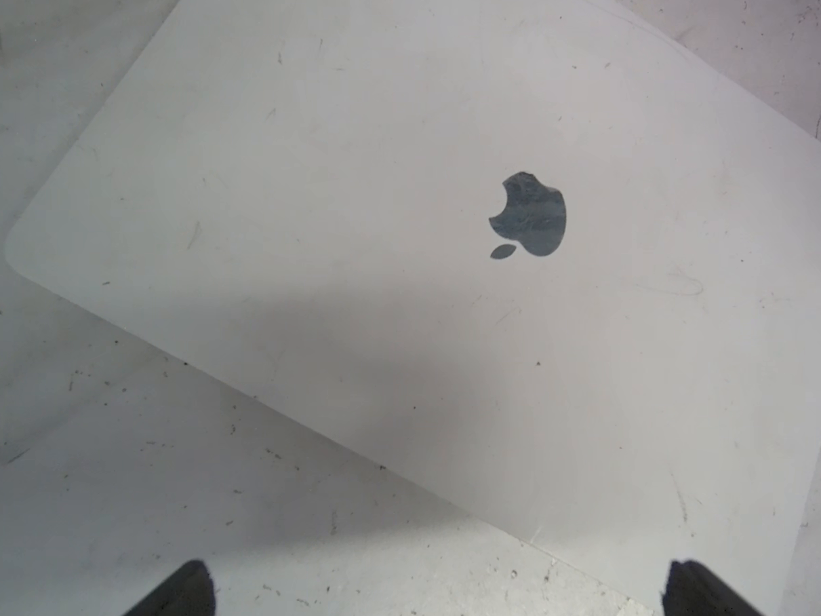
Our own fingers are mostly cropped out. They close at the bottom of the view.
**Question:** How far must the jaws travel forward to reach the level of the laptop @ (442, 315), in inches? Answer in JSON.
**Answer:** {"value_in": 3.6}

